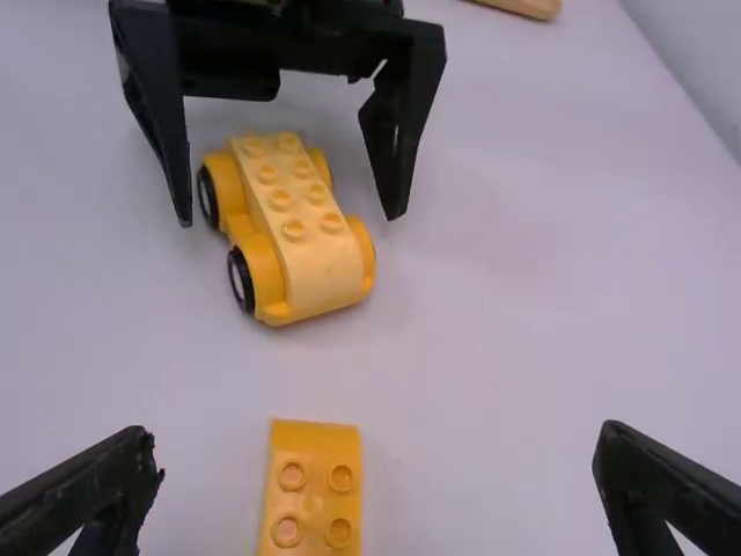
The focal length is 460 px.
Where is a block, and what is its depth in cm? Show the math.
Position in the image: (309, 487)
Endpoints: (264, 487), (361, 489)
Apparent size = sqrt((361 - 264)^2 + (489 - 487)^2) = 97 px
Actual size ≈ 3.2 cm
Depth = focal length * actual size / apparent size = 460 * 3.2 / 97 = 15.2 cm
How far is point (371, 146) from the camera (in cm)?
24.3
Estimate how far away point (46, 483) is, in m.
0.07
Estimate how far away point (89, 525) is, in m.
0.08
